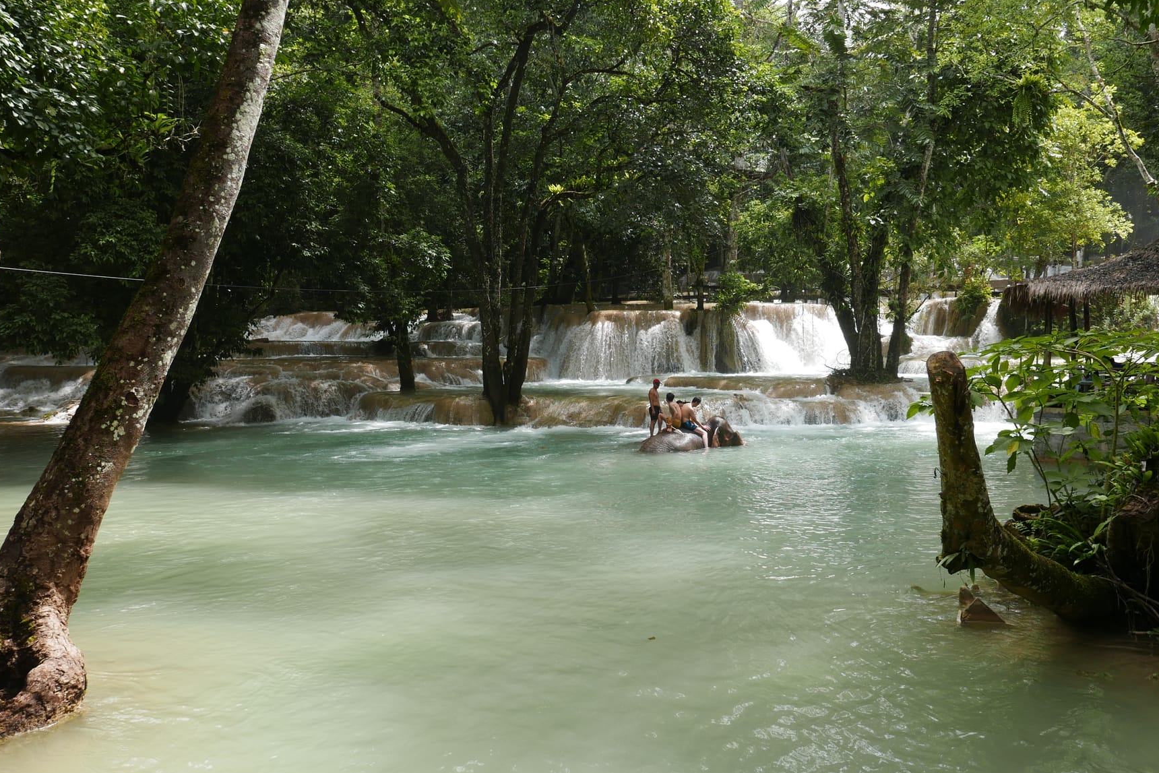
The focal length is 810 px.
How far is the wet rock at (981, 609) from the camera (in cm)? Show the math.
Endpoints: (957, 619), (1004, 619)
Real size ≈ 30.9 cm
Apparent size = 1004 - 957 = 47 px
Depth = focal length × real size / apparent size = 810 × 30.9 / 47 = 532.5 cm
